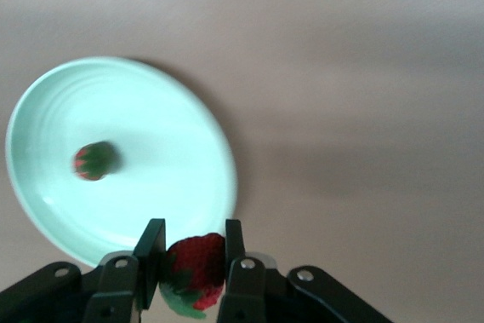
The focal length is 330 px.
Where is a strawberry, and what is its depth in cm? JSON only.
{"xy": [95, 159], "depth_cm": 26.8}
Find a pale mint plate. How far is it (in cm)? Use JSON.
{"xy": [174, 176], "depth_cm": 28.3}
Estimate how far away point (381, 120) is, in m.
0.245
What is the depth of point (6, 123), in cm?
30.6
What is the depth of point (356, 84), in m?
0.240
